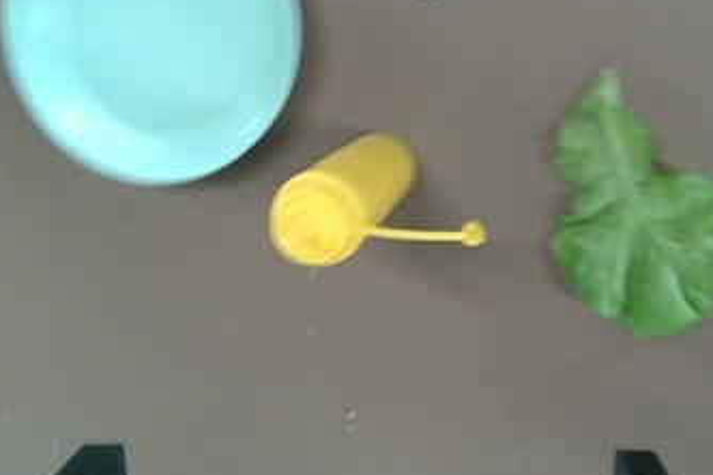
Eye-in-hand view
Operator: Which of the image's two halves, right or left, should you print if you want the green lettuce leaf out of the print?
Robot: Left.
Operator: If the yellow squeeze bottle at column 329, row 207 were mistakenly moved to exactly where the green lettuce leaf is, would it shift to the left or right?
Robot: Right.
